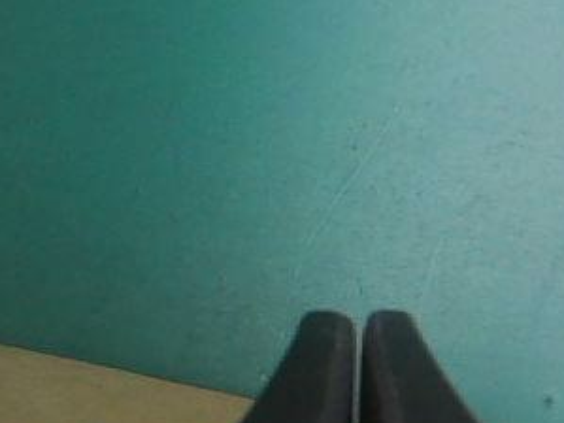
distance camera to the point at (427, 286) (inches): 13.6
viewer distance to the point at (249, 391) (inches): 13.9
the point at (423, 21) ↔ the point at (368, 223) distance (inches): 3.3
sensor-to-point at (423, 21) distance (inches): 14.4
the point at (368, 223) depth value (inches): 14.0
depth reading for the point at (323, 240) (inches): 14.1
